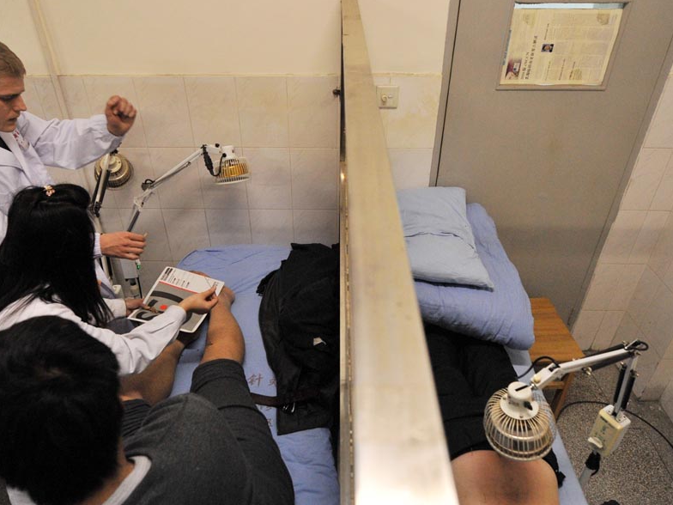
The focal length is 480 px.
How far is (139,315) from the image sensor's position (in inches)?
66.5

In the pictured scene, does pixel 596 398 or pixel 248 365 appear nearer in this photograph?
pixel 248 365

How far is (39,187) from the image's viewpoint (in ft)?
3.89

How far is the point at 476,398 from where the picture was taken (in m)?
1.44

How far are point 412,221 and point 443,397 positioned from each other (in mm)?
737

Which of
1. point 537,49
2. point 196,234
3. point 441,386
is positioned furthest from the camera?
point 196,234

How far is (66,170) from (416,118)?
62.5 inches

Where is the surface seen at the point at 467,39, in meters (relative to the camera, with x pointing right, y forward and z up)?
(0.51, 1.89, 0.84)

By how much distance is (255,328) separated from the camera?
5.61 ft

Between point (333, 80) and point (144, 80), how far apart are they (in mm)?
783

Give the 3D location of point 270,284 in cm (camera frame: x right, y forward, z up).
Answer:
(-26, 188, -13)

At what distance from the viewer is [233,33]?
6.12 feet

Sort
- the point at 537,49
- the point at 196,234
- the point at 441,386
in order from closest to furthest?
the point at 441,386, the point at 537,49, the point at 196,234

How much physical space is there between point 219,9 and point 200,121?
0.45 meters

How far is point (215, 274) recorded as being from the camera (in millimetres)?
2011

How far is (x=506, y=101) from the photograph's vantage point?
6.56 feet

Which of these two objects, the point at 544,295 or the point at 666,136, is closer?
the point at 666,136

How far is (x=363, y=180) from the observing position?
743mm

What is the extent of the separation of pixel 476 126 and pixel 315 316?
1.13m

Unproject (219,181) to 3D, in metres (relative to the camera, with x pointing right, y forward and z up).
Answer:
(-0.45, 1.80, 0.27)

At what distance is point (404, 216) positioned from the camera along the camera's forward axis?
6.33 feet

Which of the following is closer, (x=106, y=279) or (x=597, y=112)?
(x=106, y=279)

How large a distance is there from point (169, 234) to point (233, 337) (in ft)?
3.18
